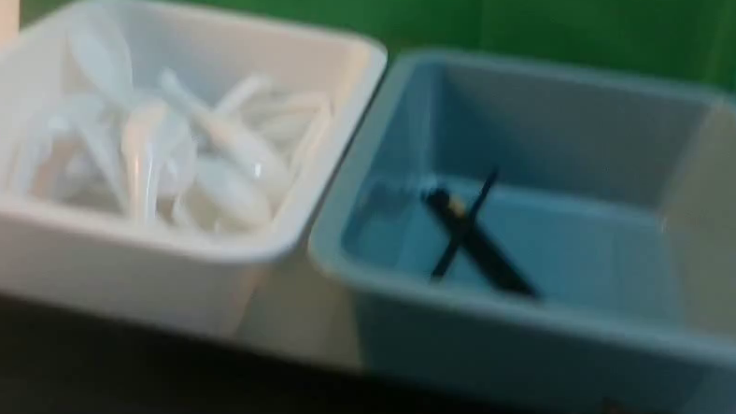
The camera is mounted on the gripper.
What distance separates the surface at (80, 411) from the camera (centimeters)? 39.6 cm.
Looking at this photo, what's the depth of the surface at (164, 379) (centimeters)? 42.1 cm.
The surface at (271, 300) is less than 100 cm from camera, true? Yep.
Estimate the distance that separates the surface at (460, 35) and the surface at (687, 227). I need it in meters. 0.206 m.
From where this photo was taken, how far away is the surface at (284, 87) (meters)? 0.634 m.
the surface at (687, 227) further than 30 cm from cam Yep.
